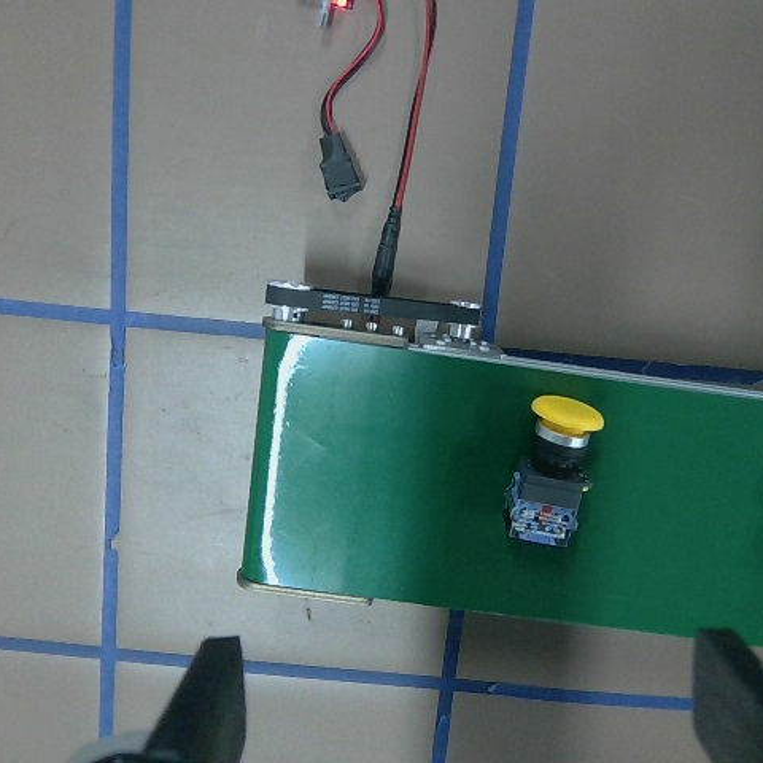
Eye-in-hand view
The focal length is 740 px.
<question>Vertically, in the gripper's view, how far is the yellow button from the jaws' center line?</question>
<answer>Up: 0.5 in.</answer>
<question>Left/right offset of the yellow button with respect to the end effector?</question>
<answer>Right: 2.9 in.</answer>
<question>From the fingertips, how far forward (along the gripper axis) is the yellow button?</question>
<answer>9.3 in.</answer>
